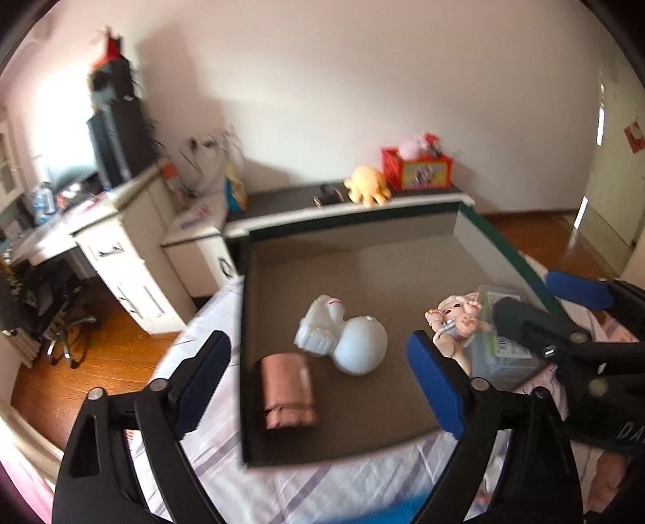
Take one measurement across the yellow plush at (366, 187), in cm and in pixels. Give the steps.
Physical span ≈ 17.7 cm
Edge pixels: (348, 195), (385, 179)
Apparent span = sqrt((385 - 348)^2 + (195 - 179)^2) = 40 px
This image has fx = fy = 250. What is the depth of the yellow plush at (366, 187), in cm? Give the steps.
Depth = focal length * physical span / apparent span = 250 * 17.7 / 40 = 110.6 cm
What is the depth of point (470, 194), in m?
1.414
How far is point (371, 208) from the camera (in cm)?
27.9
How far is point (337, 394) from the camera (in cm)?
17.3
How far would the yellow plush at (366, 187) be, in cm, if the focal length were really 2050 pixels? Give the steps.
Depth = focal length * physical span / apparent span = 2050 * 17.7 / 40 = 907.1 cm
